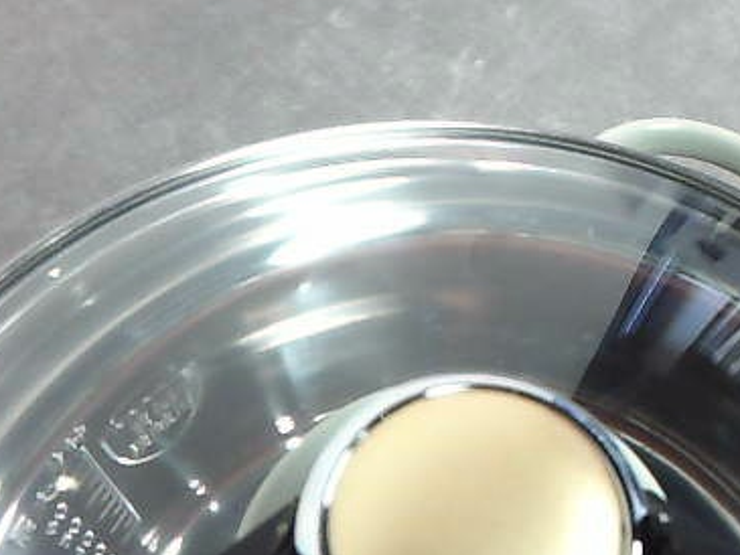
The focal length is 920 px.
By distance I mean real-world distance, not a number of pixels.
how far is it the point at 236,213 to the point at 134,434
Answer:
roughly 5.8 cm
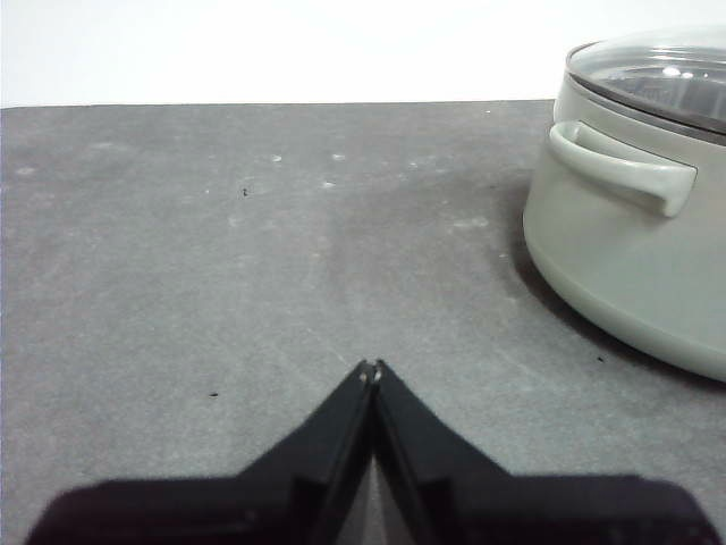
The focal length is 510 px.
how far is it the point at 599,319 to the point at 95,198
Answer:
roughly 41.1 cm
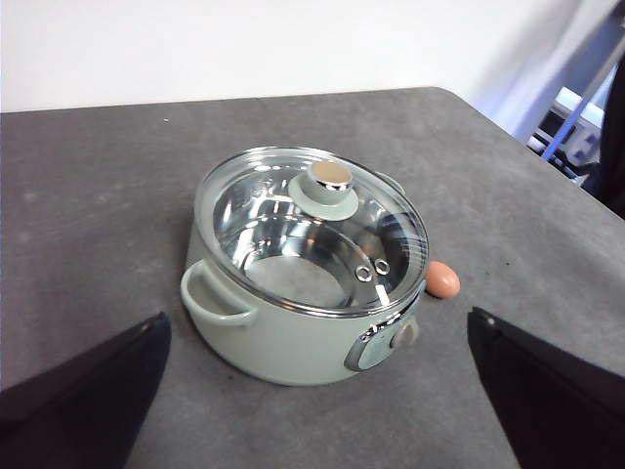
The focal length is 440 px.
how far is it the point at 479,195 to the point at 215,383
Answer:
roughly 58.5 cm
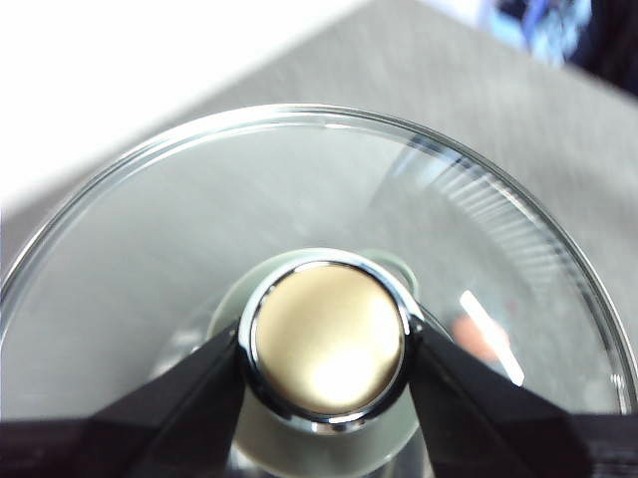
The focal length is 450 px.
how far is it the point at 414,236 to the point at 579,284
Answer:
roughly 38.4 cm
